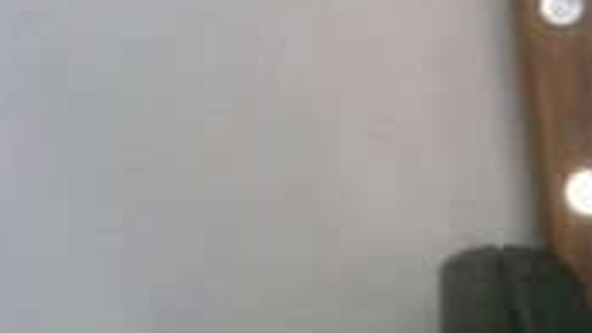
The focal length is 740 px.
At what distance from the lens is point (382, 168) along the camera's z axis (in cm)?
11.8

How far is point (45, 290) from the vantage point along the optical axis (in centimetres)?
13.0

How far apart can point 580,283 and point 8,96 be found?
10.4 centimetres

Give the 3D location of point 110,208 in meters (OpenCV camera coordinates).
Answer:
(-0.030, 0.008, 0.130)

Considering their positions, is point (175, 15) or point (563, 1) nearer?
point (563, 1)

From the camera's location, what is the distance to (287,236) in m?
0.12

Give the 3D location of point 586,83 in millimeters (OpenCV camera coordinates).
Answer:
(36, -11, 90)

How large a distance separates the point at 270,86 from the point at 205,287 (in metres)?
0.03

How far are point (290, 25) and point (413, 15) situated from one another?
0.02m

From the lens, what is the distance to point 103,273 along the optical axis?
0.418 feet

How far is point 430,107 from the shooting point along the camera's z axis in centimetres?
11.8

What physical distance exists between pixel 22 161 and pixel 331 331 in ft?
0.20

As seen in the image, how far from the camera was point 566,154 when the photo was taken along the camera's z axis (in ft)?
0.28

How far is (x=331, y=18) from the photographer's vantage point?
127 millimetres

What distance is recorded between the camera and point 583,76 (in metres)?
0.09

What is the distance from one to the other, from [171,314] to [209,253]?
1.1 centimetres

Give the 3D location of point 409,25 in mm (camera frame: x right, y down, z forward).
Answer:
(19, -23, 123)

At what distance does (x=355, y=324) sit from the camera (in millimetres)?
113

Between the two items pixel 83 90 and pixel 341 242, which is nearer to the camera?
pixel 341 242

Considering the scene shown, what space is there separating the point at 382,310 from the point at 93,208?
0.05m
